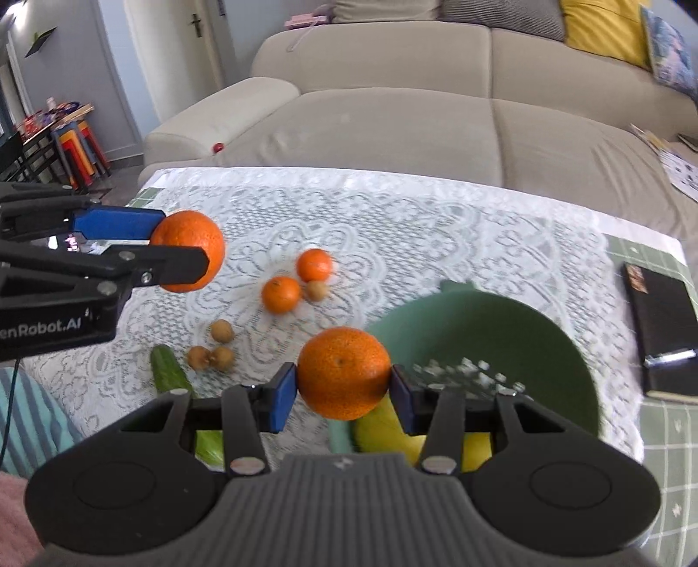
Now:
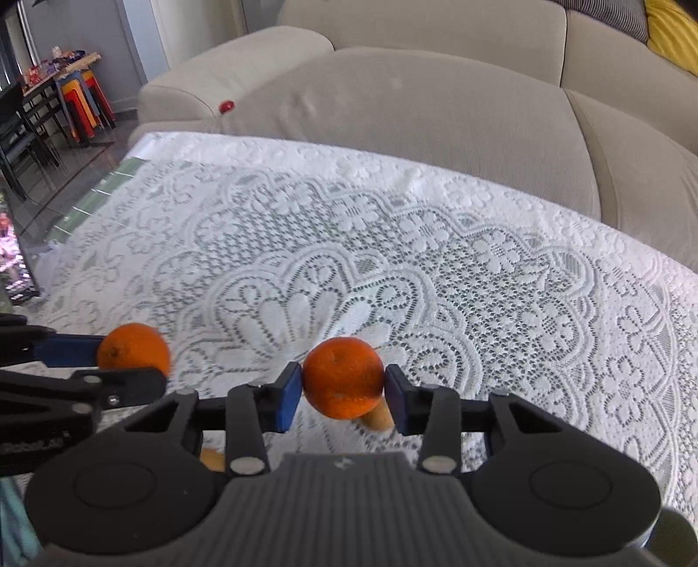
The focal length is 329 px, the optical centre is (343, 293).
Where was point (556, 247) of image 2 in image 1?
[446, 203]
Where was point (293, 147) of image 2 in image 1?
[270, 170]
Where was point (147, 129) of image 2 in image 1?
[157, 167]
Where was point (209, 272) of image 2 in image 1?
hidden
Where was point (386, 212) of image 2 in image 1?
[329, 199]
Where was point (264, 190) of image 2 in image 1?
[251, 197]
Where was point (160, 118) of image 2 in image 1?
[165, 159]
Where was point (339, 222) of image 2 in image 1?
[300, 208]
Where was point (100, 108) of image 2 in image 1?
[96, 157]
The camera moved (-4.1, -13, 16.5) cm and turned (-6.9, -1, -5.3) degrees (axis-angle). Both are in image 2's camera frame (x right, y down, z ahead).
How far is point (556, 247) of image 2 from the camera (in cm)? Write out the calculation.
In image 1: (446, 203)
Lens distortion: too large to triangulate
Depth by eye ≈ 28.9 cm
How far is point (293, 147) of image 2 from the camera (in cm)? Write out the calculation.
In image 1: (270, 170)
Lens distortion: too large to triangulate
Depth by eye ≈ 42.9 cm
